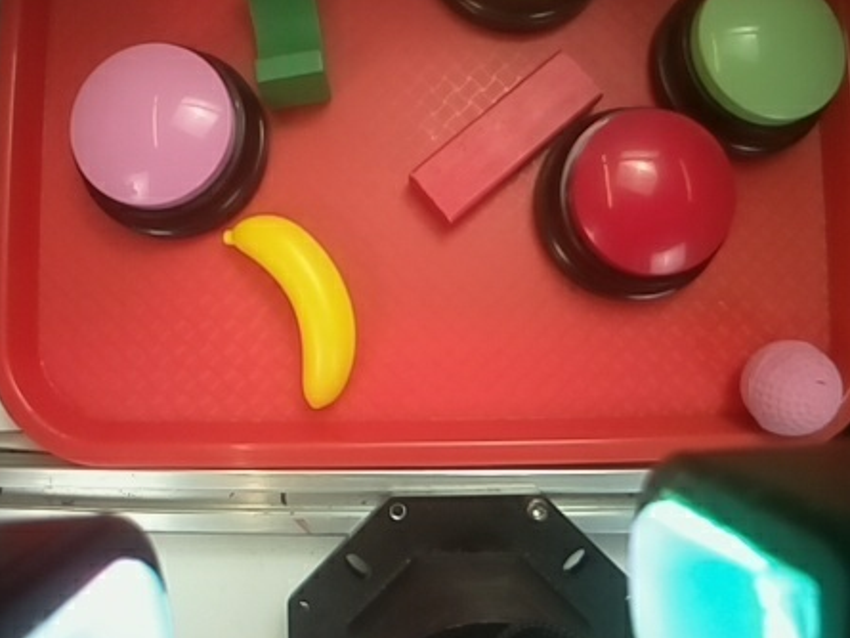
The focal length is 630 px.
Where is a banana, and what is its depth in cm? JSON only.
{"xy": [274, 241], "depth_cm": 26.8}
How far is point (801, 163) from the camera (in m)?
0.294
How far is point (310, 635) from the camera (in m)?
0.260
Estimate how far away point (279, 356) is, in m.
0.283
